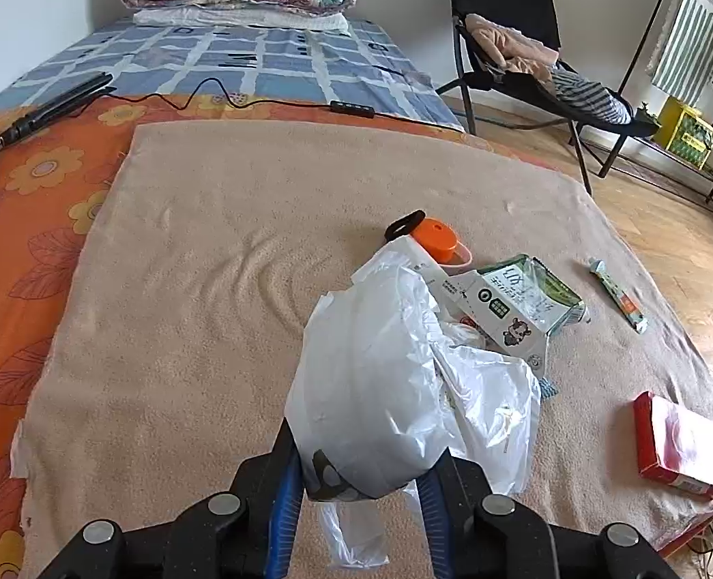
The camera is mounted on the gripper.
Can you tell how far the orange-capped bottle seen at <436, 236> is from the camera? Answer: 368 millimetres.
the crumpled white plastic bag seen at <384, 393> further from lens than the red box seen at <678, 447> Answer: No.
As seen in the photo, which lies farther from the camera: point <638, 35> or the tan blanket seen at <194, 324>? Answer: Point <638, 35>.
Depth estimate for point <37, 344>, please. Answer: 240 millimetres.
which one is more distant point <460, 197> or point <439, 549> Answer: Point <460, 197>.
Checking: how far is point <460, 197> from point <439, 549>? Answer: 446 millimetres.
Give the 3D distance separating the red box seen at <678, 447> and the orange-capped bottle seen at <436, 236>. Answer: 302 millimetres.
